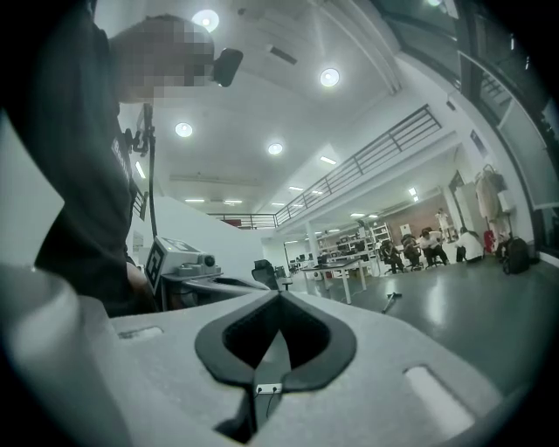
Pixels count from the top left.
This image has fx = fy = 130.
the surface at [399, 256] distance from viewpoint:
308.4 cm
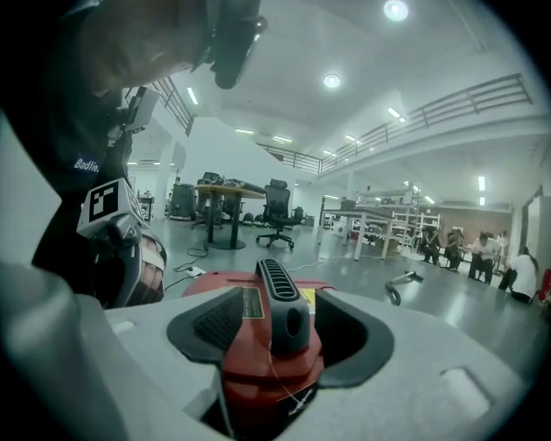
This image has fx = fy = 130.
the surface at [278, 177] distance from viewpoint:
421.4 cm
